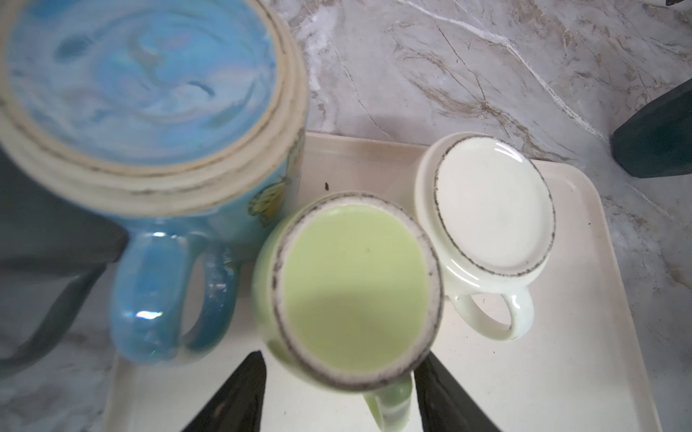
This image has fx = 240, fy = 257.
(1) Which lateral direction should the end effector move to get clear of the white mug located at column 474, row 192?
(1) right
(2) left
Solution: 2
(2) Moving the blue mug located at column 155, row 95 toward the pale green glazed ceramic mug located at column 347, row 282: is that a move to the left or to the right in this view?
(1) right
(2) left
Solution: 1
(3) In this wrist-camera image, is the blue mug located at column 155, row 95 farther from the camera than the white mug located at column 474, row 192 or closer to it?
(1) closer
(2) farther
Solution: 1
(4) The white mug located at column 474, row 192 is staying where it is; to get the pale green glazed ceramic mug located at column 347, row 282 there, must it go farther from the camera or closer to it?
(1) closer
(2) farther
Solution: 2
